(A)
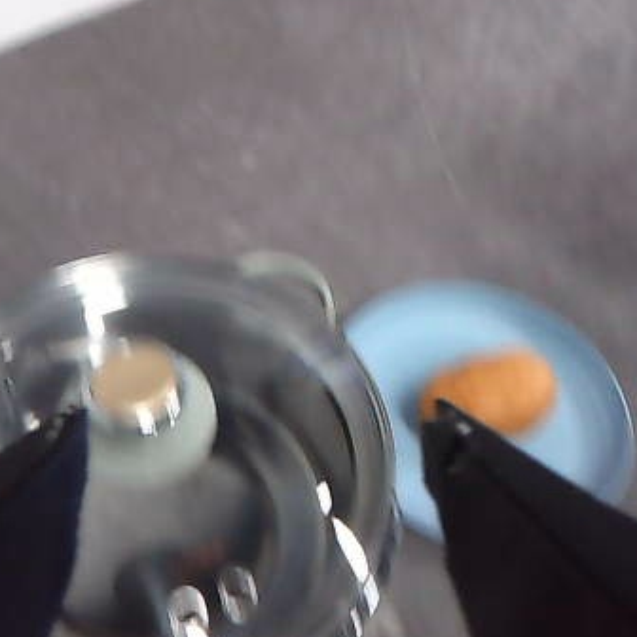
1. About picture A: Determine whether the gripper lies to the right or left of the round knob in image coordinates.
Right.
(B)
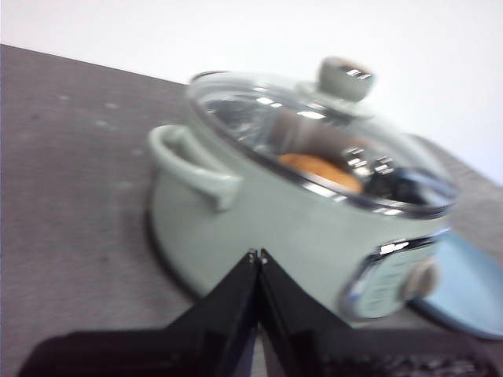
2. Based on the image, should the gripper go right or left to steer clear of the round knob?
Left.
